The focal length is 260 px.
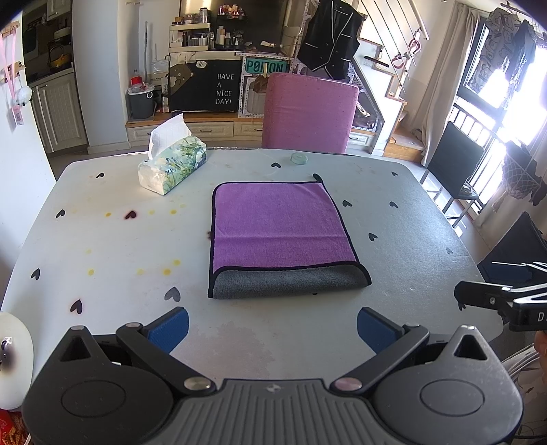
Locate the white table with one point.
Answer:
(102, 239)

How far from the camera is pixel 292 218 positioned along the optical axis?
54.8cm

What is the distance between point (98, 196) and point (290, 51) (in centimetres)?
193.2

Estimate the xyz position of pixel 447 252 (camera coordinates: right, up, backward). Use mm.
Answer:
(467, -7, -567)

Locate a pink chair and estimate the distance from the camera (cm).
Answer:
(309, 111), 175.7 cm

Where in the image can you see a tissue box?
(172, 164)

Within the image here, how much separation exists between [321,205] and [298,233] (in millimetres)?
118

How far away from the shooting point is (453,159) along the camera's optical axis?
142.2cm

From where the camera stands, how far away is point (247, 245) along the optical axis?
483mm

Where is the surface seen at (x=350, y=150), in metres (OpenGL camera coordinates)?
(0.793, 1.005, -2.364)

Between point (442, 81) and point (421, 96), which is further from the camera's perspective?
point (421, 96)

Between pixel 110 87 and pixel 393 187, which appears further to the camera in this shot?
pixel 110 87

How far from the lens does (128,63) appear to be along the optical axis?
58.42 inches

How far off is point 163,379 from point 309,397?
0.137 ft

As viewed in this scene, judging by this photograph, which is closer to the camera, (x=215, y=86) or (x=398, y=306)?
(x=398, y=306)

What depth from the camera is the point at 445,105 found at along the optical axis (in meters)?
2.019

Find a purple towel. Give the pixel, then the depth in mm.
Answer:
(279, 225), 528 mm

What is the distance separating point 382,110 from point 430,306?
7.459 ft

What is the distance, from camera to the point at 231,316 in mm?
392

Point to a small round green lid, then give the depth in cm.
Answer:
(299,157), 70.4 cm

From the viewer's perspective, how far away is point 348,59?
5.130 ft

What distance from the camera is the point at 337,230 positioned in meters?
0.545

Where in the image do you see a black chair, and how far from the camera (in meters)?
[454, 160], 1.419 meters
